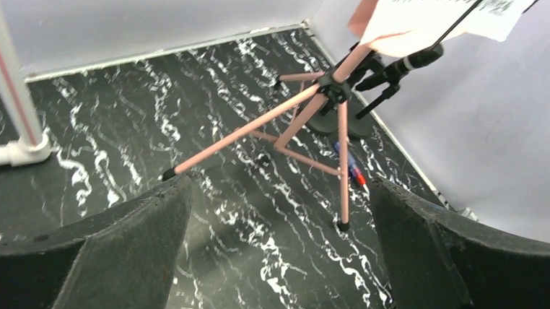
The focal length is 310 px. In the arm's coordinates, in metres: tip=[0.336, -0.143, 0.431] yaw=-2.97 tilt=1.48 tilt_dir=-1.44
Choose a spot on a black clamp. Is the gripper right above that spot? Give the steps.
Black clamp: pixel (335, 90)
Spot straight below the gripper: (158, 294)
Offset right in the image: about 0.164 m
Offset up in the image: about 0.258 m
Image right, in the arm's axes = (cos(yaw), sin(yaw)) = (cos(-2.97), sin(-2.97)) = (-0.985, -0.171)
Image up, in the arm's axes = (-sin(yaw), cos(yaw)) = (0.171, -0.985)
Move = offset right * image right + offset up * image up = 0.164 * (-0.985, -0.171) + 0.258 * (0.171, -0.985) = (-0.117, -0.282) m
New position = tip + move = (0.336, -0.143) + (-0.117, -0.282) = (0.219, -0.425) m
Distance to move = sqrt((-0.117)^2 + (-0.282)^2) = 0.305 m
Lined up (within 0.02 m)? 0.305 >= 0.02, so no
